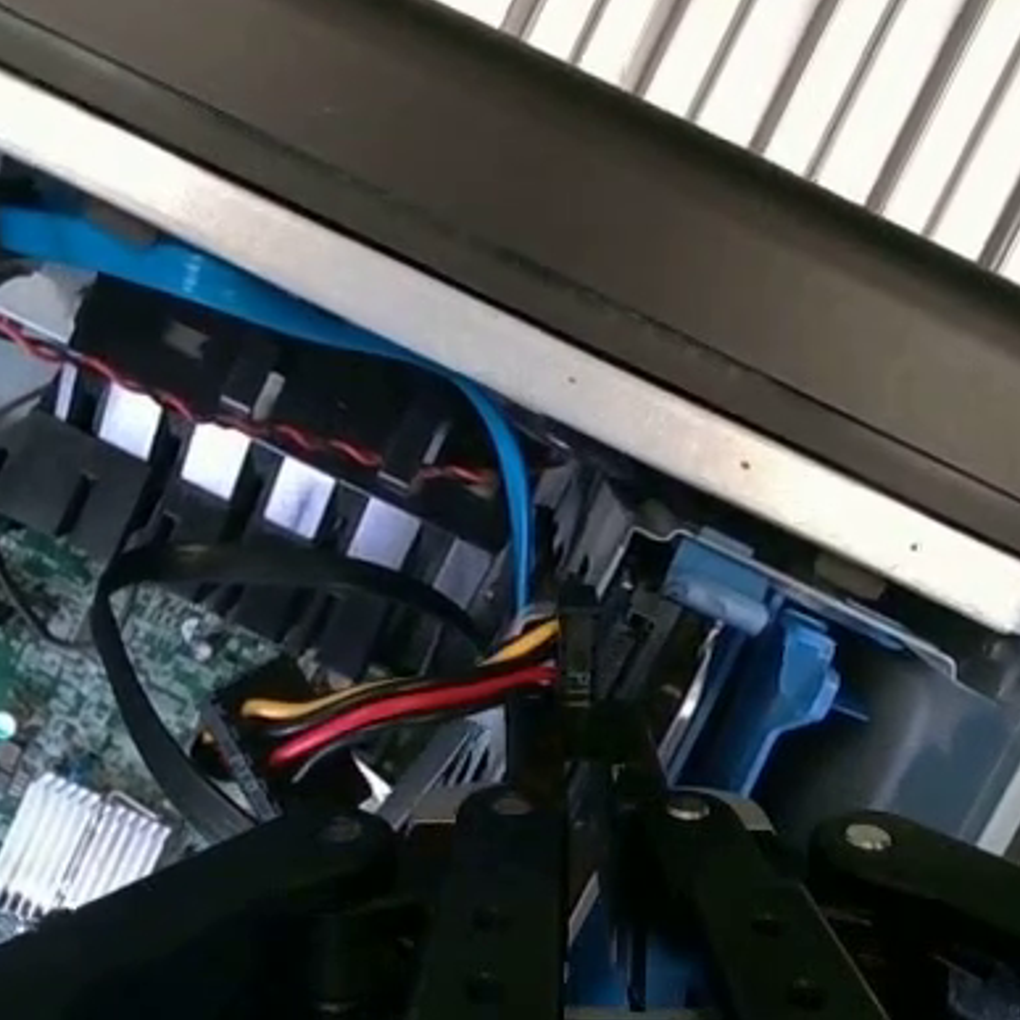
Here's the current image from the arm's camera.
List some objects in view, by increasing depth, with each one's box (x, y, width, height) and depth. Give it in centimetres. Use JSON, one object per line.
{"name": "blue plastic bracket", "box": [664, 532, 119, 103], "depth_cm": 16.8}
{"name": "black flat cable", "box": [87, 538, 395, 303], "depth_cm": 23.1}

